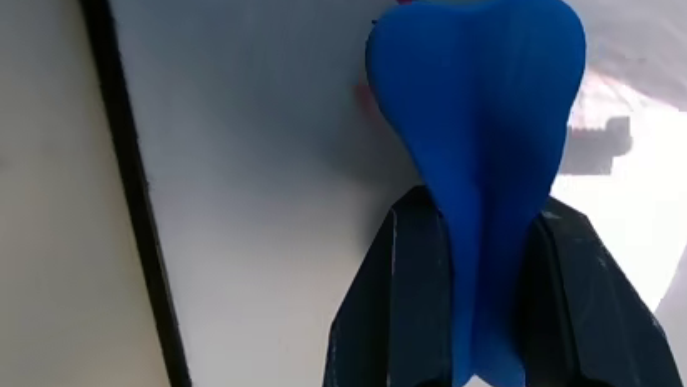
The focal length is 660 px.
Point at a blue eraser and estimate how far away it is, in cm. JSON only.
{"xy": [474, 82], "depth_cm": 10.3}
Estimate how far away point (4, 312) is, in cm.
13.4
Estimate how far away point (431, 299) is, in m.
0.089
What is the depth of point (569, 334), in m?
0.086
